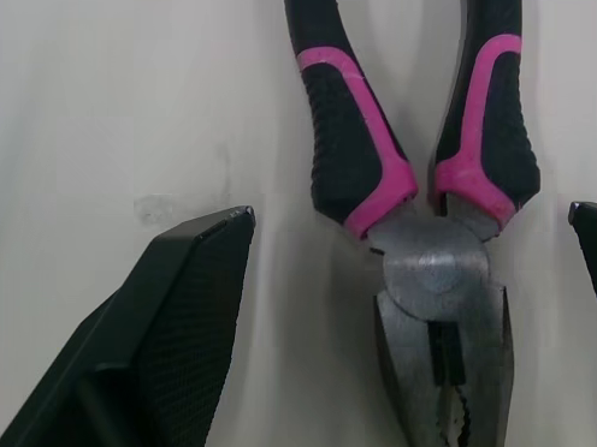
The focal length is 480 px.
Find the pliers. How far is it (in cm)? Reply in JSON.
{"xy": [443, 331], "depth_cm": 9.0}
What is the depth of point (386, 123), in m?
0.103
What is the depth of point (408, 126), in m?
0.115
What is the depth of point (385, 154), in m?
0.099
